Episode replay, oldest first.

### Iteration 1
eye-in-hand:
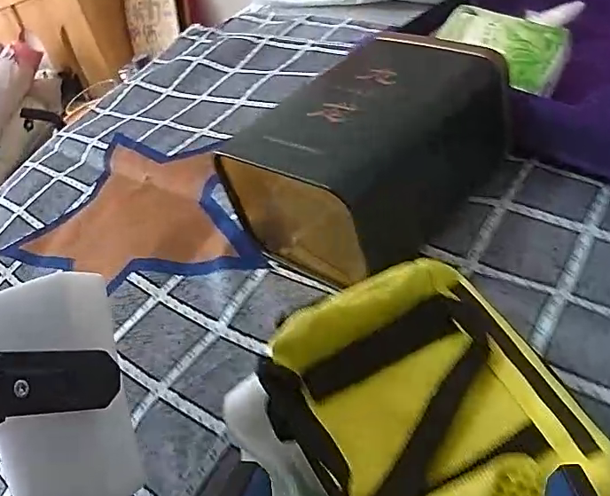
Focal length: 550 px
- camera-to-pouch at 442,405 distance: 14 centimeters

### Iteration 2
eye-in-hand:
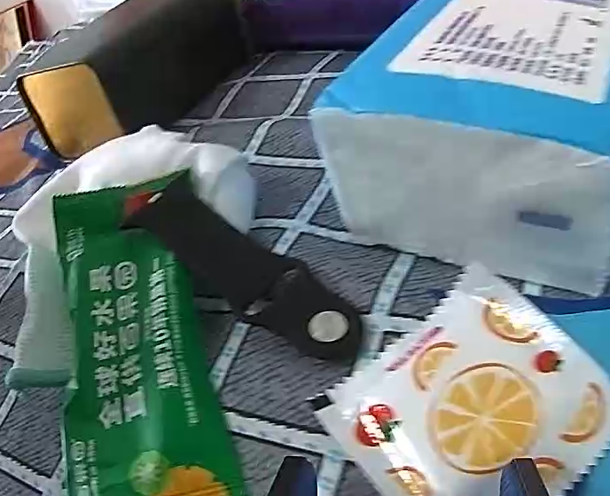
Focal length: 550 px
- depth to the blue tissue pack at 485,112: 13 centimeters
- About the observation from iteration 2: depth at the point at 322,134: 16 centimeters
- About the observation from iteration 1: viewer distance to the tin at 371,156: 20 centimeters

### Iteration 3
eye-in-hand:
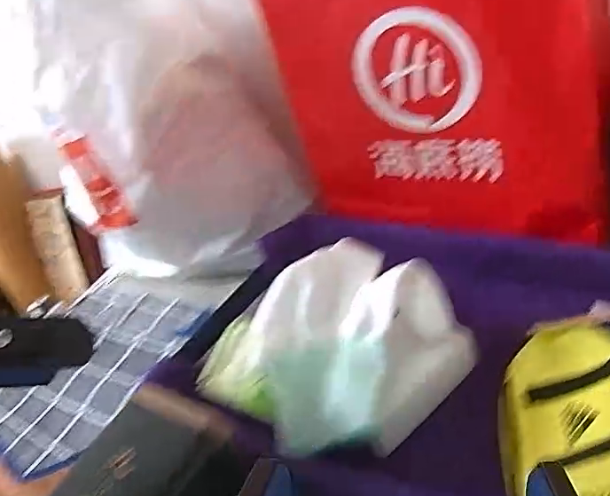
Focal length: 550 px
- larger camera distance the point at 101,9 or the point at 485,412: the point at 101,9
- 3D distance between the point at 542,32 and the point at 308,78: 17 centimeters
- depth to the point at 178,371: 35 centimeters
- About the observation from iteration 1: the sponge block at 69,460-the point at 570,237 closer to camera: the sponge block at 69,460
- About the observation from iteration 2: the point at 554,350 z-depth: 13 centimeters
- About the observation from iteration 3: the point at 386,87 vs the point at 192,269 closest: the point at 386,87
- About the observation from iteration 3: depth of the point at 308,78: 39 centimeters
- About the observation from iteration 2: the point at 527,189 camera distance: 14 centimeters
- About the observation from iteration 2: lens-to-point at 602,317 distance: 14 centimeters
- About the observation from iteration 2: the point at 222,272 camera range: 17 centimeters
